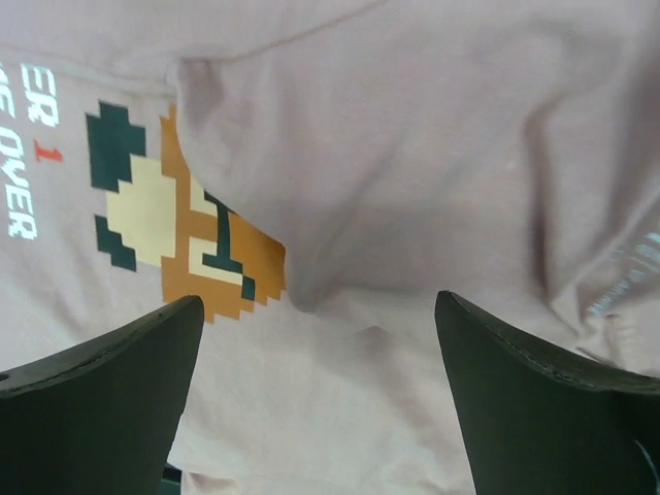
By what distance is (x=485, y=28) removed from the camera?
14.5 centimetres

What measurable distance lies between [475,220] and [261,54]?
11.1cm

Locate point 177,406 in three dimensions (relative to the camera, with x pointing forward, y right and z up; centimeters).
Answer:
(12.5, -4.8, -4.8)

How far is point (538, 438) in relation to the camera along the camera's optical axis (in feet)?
0.250

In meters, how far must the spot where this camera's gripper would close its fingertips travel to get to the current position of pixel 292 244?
0.050

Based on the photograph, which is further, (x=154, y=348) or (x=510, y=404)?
(x=154, y=348)

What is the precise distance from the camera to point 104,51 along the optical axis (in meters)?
0.165

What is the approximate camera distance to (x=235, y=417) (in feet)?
0.801

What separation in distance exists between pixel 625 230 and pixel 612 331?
2.03 inches

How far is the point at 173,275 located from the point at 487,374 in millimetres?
161

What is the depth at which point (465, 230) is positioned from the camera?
0.178 metres

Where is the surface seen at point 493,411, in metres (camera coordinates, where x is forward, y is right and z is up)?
(0.098, 0.039, -0.039)

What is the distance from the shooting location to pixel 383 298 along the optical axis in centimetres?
19.8

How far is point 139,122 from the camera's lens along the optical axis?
176 mm

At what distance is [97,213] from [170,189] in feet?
0.141

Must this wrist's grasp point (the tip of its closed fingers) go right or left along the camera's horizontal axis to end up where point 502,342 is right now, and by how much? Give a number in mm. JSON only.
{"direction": "right", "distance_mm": 45}

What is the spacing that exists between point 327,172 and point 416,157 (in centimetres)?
3.8

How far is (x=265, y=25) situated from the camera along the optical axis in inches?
6.04

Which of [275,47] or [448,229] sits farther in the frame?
[448,229]

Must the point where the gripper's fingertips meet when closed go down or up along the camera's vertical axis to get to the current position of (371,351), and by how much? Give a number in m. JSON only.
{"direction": "down", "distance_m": 0.033}

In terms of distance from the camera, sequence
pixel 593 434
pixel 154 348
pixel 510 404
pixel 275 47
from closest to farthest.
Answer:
pixel 593 434 < pixel 510 404 < pixel 154 348 < pixel 275 47

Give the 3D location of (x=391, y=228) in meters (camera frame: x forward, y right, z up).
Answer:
(0.182, 0.026, 0.010)

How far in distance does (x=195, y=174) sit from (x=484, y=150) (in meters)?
0.124

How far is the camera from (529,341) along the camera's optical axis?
0.095 m

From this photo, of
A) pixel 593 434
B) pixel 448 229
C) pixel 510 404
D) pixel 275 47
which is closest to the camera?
pixel 593 434

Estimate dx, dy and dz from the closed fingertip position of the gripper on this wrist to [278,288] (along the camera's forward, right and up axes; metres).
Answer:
(0.054, -0.021, 0.000)

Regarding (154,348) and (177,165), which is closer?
(154,348)
